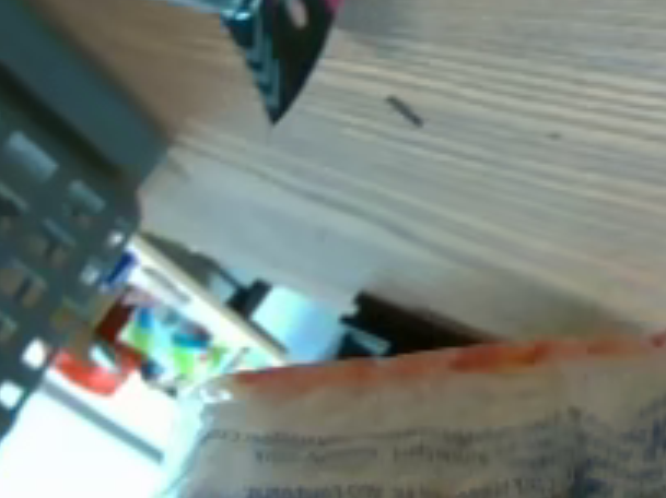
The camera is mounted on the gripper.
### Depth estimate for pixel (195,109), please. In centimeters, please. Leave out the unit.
47.8

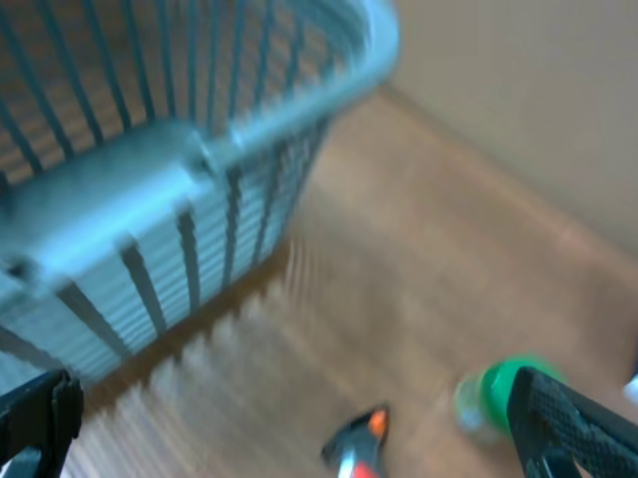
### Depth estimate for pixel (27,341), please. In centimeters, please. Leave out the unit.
21.7

